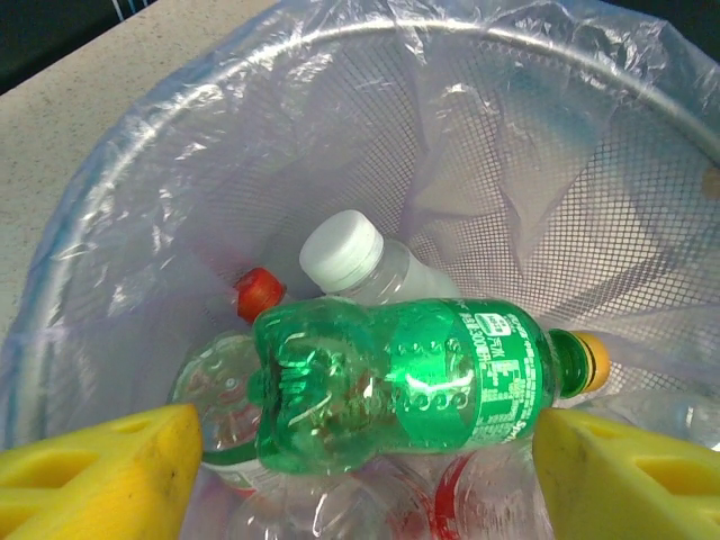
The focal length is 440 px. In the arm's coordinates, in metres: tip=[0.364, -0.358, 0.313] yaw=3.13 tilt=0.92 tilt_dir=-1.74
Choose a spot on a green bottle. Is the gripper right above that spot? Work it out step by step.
Green bottle: pixel (356, 383)
Going straight down, the gripper lands at: (334, 443)
Gap right in the picture: about 0.006 m
Gap up in the picture: about 0.018 m
Picture right, in the arm's axes = (cos(yaw), sin(yaw)) = (cos(3.13), sin(3.13)) = (-1.000, 0.012)
Picture up, in the arm's axes = (-sin(yaw), cos(yaw)) = (-0.012, -1.000)
Move = gap right * picture right + gap up * picture up = 0.006 * (-1.000, 0.012) + 0.018 * (-0.012, -1.000) = (-0.006, -0.018) m
Goal = tip + move = (0.364, -0.358) + (-0.006, -0.018) = (0.358, -0.376) m
Length of the move = sqrt((-0.006)^2 + (-0.018)^2) = 0.019 m
Lined up (within 0.02 m)? 0.019 < 0.02, so yes
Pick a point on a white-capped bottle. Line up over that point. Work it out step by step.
White-capped bottle: pixel (358, 264)
Going straight down, the gripper lands at: (334, 443)
Gap right in the picture: about 0.012 m
Gap up in the picture: about 0.077 m
Picture right, in the arm's axes = (cos(yaw), sin(yaw)) = (cos(3.13), sin(3.13)) = (-1.000, 0.012)
Picture up, in the arm's axes = (-sin(yaw), cos(yaw)) = (-0.012, -1.000)
Move = gap right * picture right + gap up * picture up = 0.012 * (-1.000, 0.012) + 0.077 * (-0.012, -1.000) = (-0.013, -0.077) m
Goal = tip + move = (0.364, -0.358) + (-0.013, -0.077) = (0.351, -0.435) m
Length of the move = sqrt((-0.013)^2 + (-0.077)^2) = 0.078 m
Lined up to begin with (within 0.02 m)? 0.078 >= 0.02, so no
